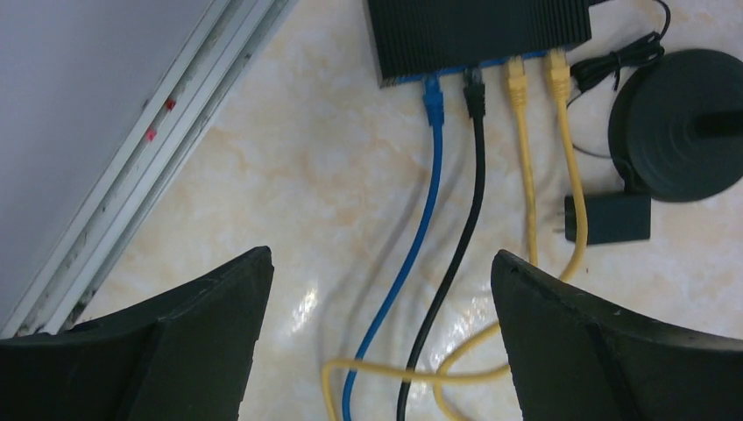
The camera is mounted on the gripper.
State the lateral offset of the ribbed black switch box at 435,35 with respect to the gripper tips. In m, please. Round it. 0.04 metres to the right.
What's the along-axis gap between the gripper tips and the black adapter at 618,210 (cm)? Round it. 9 centimetres.
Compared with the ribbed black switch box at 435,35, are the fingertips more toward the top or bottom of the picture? Bottom.
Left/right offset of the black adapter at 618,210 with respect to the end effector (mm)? 170 millimetres to the right.
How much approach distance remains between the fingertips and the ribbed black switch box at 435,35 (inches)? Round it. 6 inches.
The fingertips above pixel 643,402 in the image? Yes.
